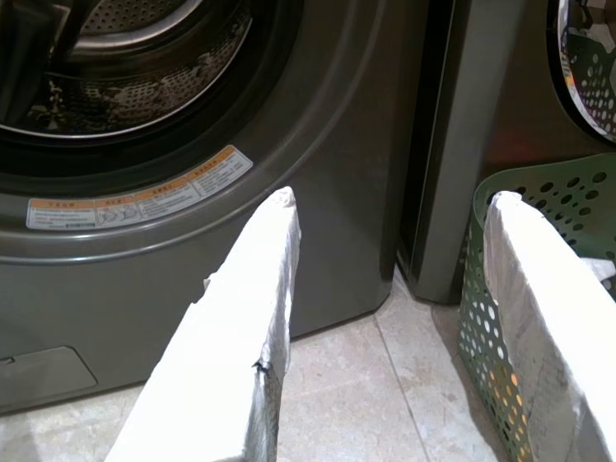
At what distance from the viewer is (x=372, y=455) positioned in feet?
2.326

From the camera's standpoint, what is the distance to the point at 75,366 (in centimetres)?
71.3

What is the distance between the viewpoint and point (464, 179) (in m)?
0.659

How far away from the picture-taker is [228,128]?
0.565 metres

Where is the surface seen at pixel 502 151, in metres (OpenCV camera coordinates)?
(0.227, -0.093, 0.626)

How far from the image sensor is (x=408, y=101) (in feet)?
1.909

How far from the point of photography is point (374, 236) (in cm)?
71.1

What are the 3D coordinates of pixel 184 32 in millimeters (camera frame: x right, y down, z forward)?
(-211, -336, 936)

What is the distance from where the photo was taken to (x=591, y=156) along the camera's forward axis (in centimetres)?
64.6

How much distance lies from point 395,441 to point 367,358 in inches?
5.23

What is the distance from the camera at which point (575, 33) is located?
1.686ft

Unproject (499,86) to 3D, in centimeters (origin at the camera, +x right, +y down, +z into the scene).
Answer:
(19.9, -15.2, 56.0)

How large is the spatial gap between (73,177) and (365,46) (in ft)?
1.039

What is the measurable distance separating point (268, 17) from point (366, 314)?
1.661ft

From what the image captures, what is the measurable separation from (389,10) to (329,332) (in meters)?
0.508

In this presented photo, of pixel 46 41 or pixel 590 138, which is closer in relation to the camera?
pixel 590 138

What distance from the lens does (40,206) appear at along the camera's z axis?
55.7cm

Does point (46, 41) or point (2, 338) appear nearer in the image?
point (2, 338)

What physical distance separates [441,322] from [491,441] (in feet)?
0.657

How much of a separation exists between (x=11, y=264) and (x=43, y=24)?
497mm
